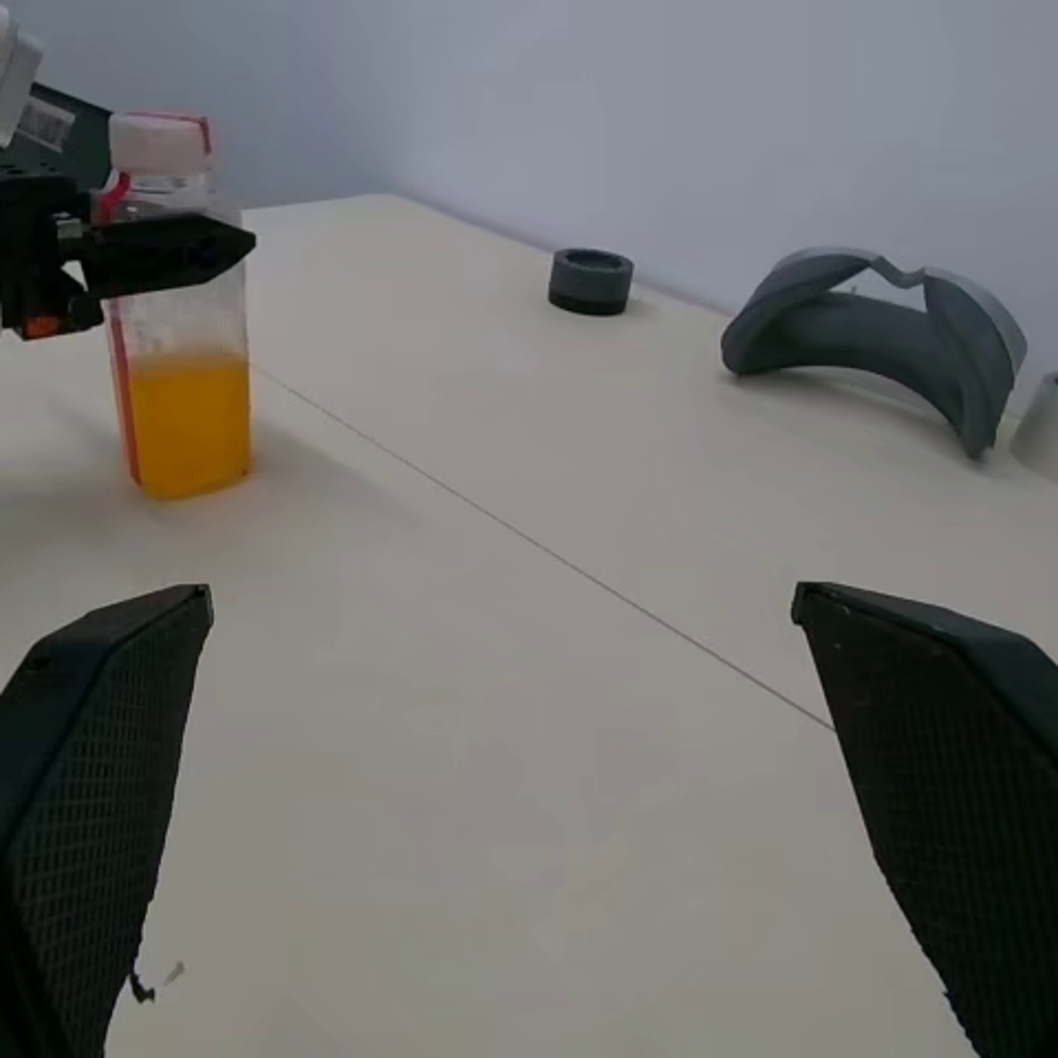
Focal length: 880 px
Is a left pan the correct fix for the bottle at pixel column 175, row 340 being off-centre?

yes

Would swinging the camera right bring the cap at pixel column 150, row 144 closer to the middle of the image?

no

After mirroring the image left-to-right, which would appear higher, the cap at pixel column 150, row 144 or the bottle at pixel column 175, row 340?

the cap

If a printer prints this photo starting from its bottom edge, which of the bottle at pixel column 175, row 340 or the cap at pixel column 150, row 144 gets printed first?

the bottle

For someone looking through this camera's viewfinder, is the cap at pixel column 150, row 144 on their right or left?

left

